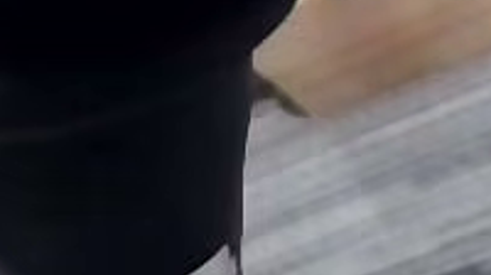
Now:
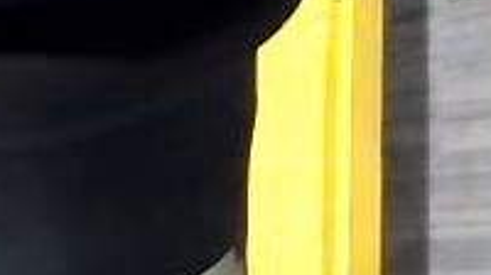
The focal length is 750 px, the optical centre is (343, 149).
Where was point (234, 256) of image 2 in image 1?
on the gripper
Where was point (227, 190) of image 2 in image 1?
on the gripper
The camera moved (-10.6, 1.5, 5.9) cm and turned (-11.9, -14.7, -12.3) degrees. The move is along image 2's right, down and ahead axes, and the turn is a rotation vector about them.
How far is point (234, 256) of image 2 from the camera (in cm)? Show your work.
Same point in image 1: it moves with the camera, so can't triangulate
Estimated depth ≈ 7.0 cm
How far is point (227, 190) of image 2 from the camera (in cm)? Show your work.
Same point in image 1: it moves with the camera, so can't triangulate
Estimated depth ≈ 6.5 cm
